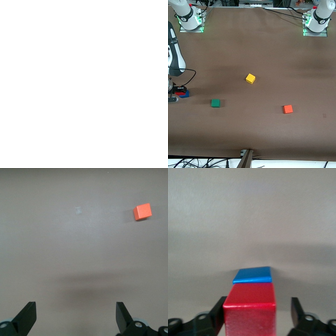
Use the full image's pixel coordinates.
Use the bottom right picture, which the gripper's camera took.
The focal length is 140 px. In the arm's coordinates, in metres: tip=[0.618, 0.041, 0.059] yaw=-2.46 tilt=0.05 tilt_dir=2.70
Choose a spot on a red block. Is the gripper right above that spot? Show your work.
Red block: at (249, 309)
Where the gripper would land: (260, 302)
Gap right in the image ≈ -0.008 m
Gap up in the image ≈ 0.016 m, after correcting for the viewing angle (in raw pixels, the point is below the landing spot)
Image right, in the arm's axes = (cos(yaw), sin(yaw)) = (cos(-2.46), sin(-2.46)) = (-0.777, -0.630)
Image up, in the arm's axes = (-sin(yaw), cos(yaw)) = (0.630, -0.777)
Move = gap right × image right + gap up × image up = -0.008 × (-0.777, -0.630) + 0.016 × (0.630, -0.777) = (0.016, -0.007) m
New position = tip + move = (0.618, 0.041) + (0.016, -0.007) = (0.634, 0.034) m
Distance to move = √(0.016² + (-0.007)²) = 0.017 m
Lined up (within 0.02 m)? 0.017 < 0.02, so yes
